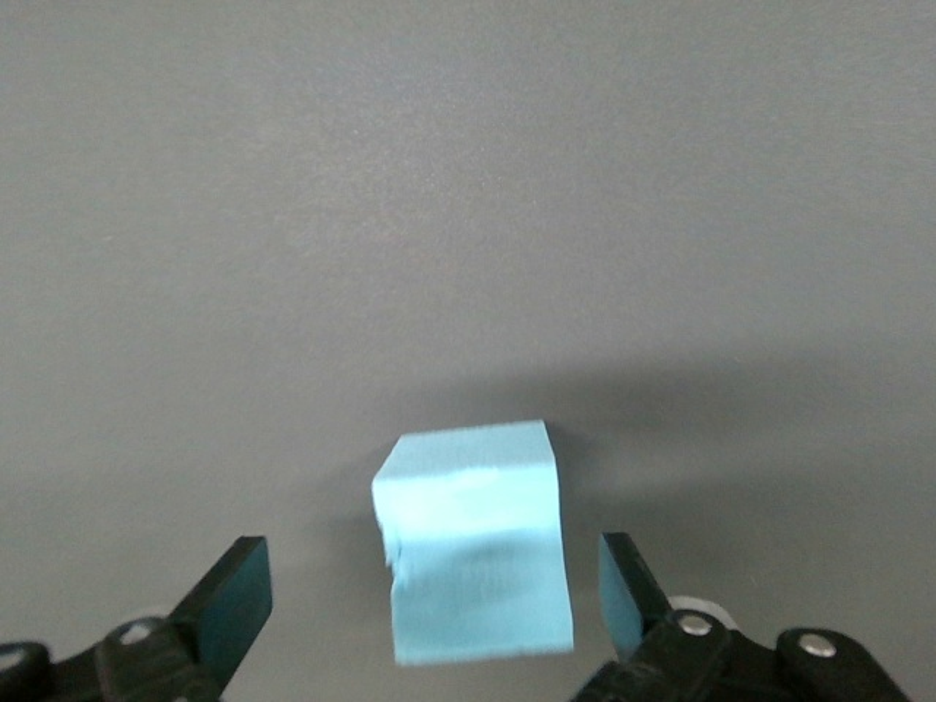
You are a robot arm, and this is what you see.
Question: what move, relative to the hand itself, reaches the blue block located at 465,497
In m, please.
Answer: 0.01 right; 0.02 up; 0.00 forward

